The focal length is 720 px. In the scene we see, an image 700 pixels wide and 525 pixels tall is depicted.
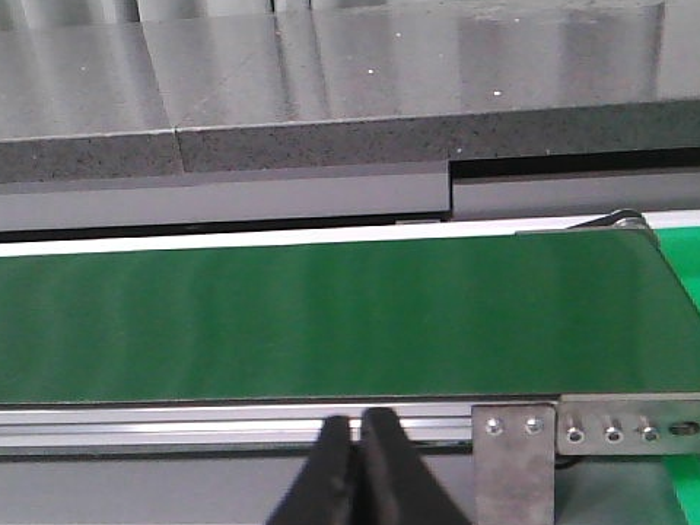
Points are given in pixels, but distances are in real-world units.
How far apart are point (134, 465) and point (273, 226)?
0.295 meters

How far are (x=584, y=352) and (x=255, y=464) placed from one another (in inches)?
6.80

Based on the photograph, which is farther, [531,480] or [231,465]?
[231,465]

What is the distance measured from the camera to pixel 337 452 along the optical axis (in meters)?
0.097

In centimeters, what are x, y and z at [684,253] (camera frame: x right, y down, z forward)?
(22.4, -0.6, 48.2)

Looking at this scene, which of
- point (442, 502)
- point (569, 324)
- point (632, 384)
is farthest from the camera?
point (569, 324)

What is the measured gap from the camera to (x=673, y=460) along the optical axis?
0.988 feet

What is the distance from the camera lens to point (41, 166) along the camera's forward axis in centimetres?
61.5

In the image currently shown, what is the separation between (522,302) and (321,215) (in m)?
0.300

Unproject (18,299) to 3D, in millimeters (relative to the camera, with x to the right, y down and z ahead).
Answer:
(-183, 21, 399)

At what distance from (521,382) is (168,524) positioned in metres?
0.177

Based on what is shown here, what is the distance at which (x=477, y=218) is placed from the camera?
24.16 inches

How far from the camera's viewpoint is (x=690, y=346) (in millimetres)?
307

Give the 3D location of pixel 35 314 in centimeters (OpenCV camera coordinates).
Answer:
(-16.6, 2.7, 38.2)

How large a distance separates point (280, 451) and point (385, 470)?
11.08 inches

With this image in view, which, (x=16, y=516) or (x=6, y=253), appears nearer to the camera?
(x=16, y=516)

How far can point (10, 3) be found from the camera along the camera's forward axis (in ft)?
4.071

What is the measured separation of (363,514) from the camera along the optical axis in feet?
0.291

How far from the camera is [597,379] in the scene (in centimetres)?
29.2

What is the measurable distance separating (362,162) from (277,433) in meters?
0.321

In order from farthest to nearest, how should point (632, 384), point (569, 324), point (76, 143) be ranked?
point (76, 143), point (569, 324), point (632, 384)

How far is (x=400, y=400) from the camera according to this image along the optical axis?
294mm

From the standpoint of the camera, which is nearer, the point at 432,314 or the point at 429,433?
the point at 429,433
